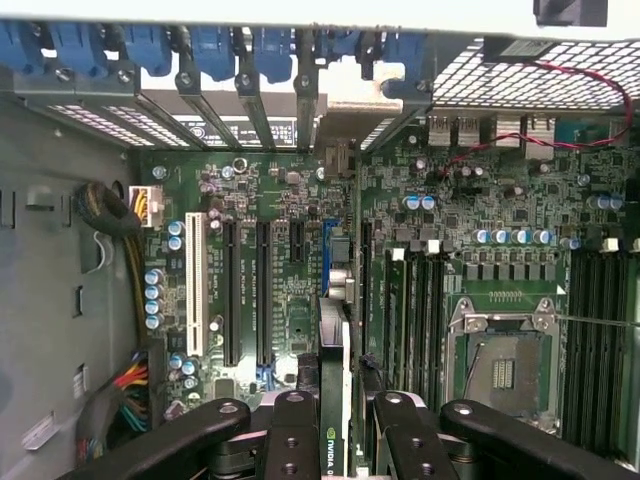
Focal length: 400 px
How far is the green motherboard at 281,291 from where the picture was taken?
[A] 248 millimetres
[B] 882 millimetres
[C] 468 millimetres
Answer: [A]
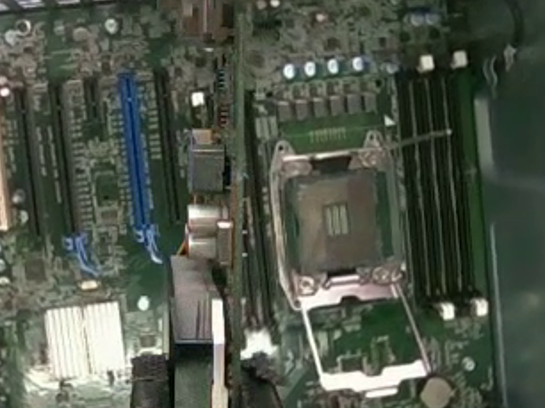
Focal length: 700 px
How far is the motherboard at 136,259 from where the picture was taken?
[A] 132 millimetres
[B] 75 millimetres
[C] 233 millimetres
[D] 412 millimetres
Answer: [D]
